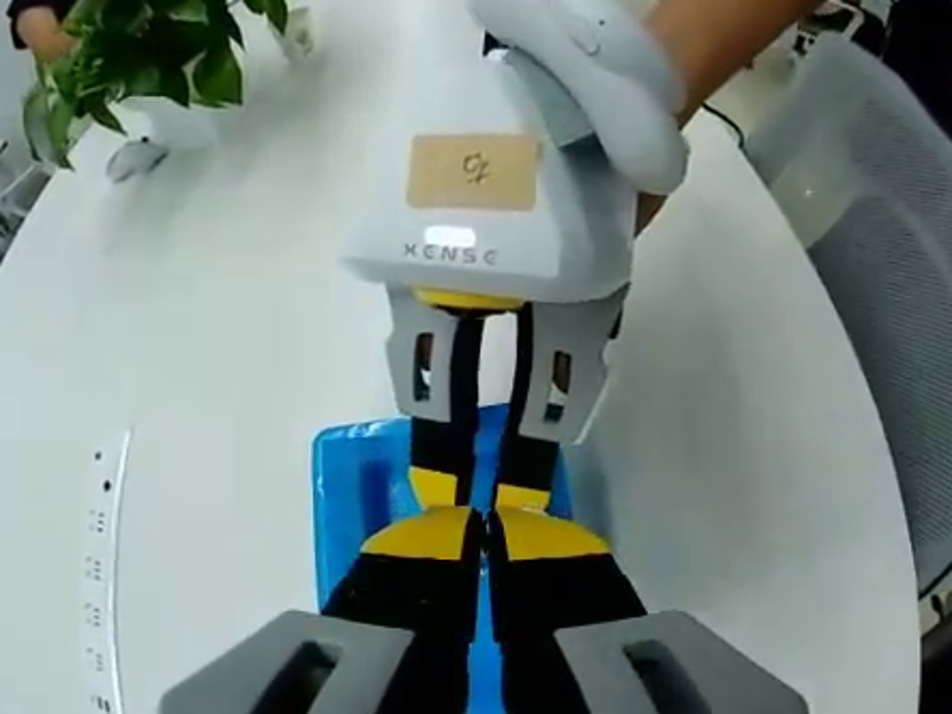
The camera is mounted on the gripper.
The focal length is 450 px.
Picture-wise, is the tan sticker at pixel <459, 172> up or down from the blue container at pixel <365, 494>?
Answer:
Up
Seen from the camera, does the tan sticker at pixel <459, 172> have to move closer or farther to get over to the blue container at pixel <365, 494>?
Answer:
Farther
